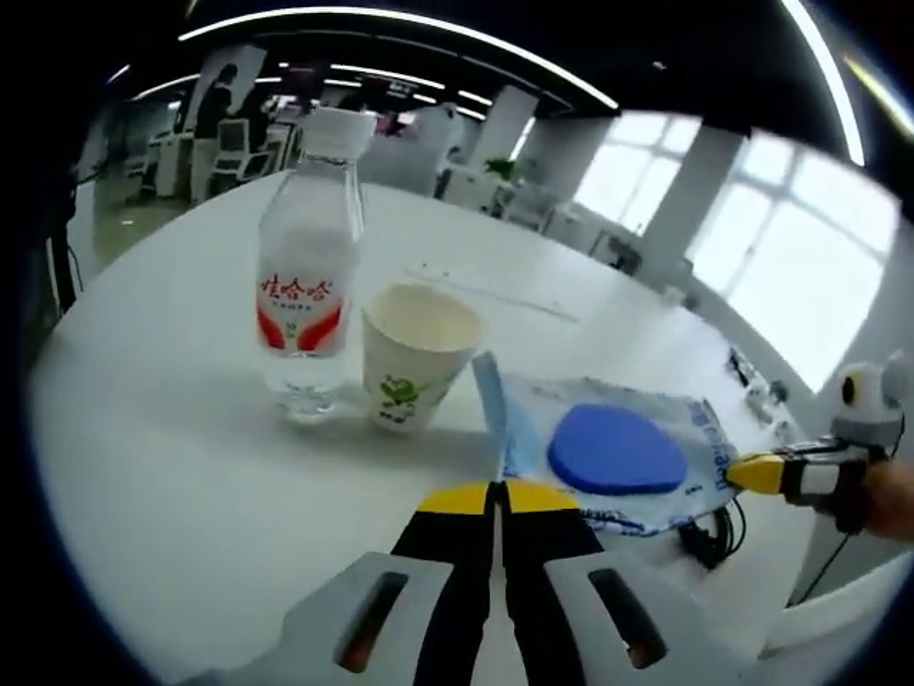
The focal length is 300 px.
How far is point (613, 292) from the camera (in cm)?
79.2
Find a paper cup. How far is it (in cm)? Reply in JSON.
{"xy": [414, 355], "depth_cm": 15.0}
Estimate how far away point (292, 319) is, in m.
0.119
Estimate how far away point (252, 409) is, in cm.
15.6
